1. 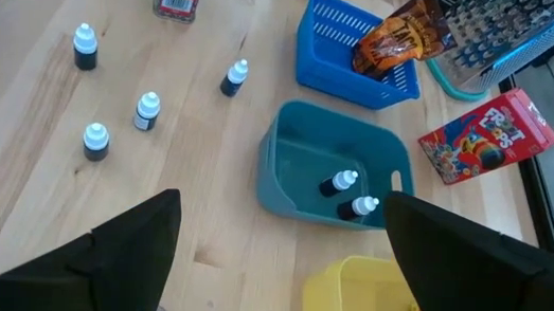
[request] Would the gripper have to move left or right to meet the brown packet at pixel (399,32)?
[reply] right
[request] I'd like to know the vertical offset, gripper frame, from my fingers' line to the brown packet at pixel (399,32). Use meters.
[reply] up 0.040
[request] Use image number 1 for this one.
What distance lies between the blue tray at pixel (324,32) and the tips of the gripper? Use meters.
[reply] 0.402
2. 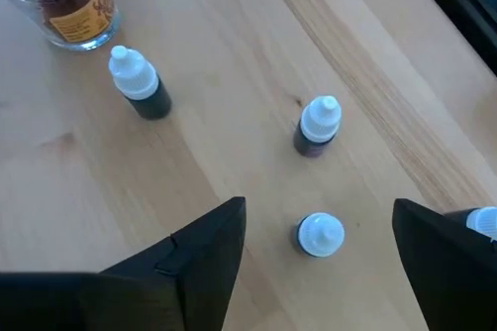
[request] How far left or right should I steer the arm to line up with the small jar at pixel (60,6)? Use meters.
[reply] left 0.116
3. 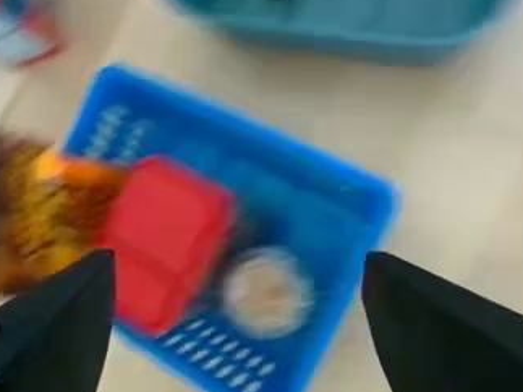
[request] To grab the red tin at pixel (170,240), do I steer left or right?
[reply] left
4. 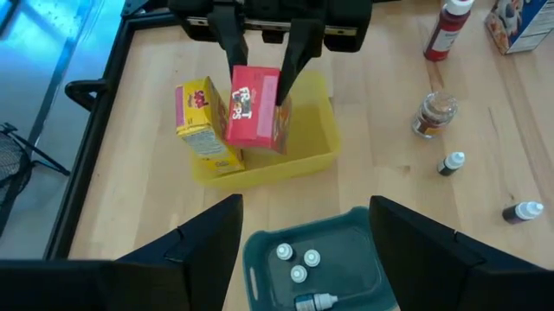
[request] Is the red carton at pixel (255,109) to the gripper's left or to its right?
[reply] left
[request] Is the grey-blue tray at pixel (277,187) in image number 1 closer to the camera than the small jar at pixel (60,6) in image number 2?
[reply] no
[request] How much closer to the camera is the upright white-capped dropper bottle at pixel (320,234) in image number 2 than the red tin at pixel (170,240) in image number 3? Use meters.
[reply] 0.086
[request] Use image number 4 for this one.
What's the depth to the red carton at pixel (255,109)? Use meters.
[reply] 0.243
